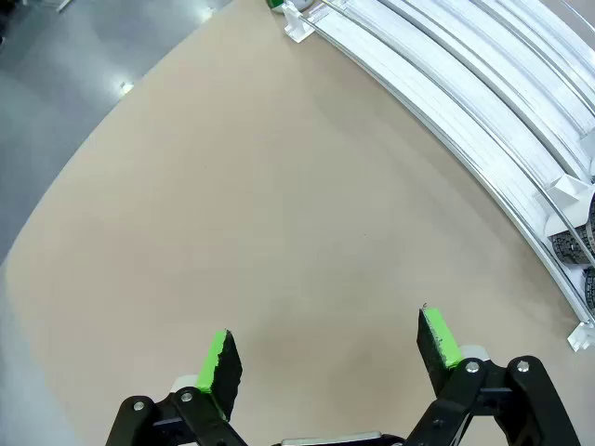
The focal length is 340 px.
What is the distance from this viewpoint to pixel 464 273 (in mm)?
227

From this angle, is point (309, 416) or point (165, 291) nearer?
point (309, 416)

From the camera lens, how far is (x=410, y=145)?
245mm

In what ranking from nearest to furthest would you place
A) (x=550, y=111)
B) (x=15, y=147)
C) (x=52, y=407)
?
(x=550, y=111) < (x=52, y=407) < (x=15, y=147)

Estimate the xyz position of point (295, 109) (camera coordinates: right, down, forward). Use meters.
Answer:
(-0.001, -0.097, 0.267)

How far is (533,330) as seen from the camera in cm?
21.0

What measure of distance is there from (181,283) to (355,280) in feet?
0.473

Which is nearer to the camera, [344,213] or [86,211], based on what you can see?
[344,213]

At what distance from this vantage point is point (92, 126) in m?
1.449

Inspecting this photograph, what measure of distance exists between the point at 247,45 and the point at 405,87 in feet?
0.496

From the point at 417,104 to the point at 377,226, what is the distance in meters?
0.103

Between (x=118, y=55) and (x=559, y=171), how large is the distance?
1.949 meters

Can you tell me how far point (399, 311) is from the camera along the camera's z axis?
23.4 cm

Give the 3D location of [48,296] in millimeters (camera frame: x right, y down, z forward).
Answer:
(-287, 81, 309)

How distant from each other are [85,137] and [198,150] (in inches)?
62.37

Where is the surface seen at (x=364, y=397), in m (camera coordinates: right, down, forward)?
(0.052, 0.130, 0.232)

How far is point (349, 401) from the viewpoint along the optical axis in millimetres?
234

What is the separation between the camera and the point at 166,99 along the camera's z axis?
0.296m

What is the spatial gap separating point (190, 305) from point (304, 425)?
0.450ft

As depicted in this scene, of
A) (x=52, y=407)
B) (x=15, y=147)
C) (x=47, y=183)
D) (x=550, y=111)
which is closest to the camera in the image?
(x=550, y=111)

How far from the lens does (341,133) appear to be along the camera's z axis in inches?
10.12

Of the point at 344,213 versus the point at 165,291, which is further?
the point at 165,291

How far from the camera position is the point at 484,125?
0.227 m
